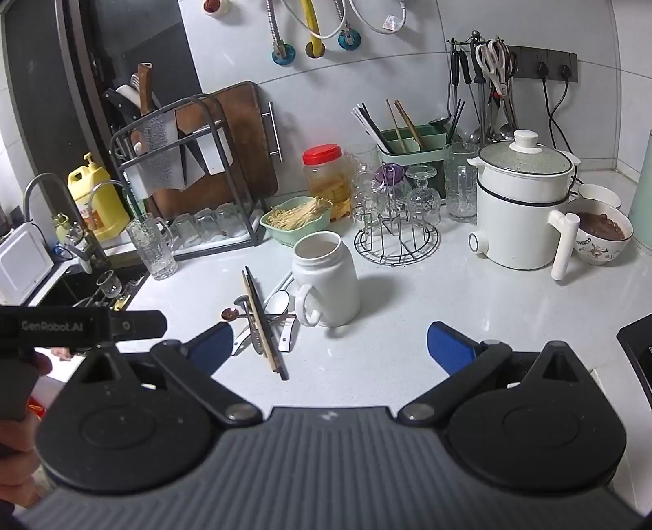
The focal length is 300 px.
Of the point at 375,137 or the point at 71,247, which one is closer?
the point at 375,137

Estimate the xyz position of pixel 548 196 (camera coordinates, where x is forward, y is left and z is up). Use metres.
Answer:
(0.349, -0.315, 0.080)

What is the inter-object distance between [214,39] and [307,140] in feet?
1.19

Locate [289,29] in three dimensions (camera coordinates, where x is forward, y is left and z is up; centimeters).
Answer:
(55.5, 9.5, 51.6)

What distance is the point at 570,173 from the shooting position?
1.093ft

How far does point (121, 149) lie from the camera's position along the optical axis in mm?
573

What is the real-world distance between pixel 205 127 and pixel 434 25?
22.50 inches

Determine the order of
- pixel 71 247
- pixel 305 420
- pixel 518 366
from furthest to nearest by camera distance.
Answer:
pixel 71 247
pixel 518 366
pixel 305 420

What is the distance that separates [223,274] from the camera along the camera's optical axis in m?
0.63

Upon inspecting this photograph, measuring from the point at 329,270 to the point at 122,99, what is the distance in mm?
608

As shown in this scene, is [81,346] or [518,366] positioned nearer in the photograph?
[518,366]

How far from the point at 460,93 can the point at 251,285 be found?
61.7 centimetres

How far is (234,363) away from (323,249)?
220 mm

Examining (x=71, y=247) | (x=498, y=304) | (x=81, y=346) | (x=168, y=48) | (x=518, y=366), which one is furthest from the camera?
(x=71, y=247)

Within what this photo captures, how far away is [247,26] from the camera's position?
0.55m

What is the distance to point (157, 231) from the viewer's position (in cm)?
64.0

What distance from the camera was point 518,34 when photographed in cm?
49.5

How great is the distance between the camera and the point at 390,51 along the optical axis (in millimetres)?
576

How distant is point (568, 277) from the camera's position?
393mm

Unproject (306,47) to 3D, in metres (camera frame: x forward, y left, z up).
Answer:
(0.581, 0.056, 0.474)

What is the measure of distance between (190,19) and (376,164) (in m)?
0.61

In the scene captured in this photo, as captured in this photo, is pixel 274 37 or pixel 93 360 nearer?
pixel 93 360

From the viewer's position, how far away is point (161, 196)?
0.73 metres
